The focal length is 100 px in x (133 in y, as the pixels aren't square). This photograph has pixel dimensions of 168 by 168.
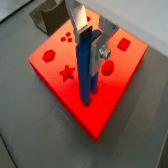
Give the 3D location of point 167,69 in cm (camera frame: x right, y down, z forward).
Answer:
(23.8, -3.1, 28.3)

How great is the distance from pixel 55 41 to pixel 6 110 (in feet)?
0.62

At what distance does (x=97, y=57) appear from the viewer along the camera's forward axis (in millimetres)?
116

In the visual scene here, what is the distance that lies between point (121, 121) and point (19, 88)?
0.28 metres

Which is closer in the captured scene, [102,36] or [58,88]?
[102,36]

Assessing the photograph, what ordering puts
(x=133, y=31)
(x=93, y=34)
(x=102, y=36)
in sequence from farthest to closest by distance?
(x=93, y=34)
(x=102, y=36)
(x=133, y=31)

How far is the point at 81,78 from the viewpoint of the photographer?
14.8 cm

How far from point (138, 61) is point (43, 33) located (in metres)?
0.34

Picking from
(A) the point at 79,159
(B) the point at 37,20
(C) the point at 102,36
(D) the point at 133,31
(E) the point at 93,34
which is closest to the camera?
(D) the point at 133,31

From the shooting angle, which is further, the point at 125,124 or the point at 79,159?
the point at 125,124

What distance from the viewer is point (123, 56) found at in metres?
0.25

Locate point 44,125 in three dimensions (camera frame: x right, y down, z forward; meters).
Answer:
(-0.090, 0.072, 0.245)

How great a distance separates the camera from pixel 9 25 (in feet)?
1.42

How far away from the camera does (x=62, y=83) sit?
23.0 centimetres

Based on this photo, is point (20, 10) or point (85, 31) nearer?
point (85, 31)

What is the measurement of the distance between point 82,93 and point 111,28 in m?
0.09

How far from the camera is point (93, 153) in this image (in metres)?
0.21

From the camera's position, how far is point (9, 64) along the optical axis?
33.7cm

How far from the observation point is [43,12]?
326 millimetres

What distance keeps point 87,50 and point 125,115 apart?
0.17m

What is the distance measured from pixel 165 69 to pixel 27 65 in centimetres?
40.9

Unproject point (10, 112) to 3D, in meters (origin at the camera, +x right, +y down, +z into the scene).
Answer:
(-0.185, 0.054, 0.265)

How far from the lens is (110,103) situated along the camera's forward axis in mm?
203
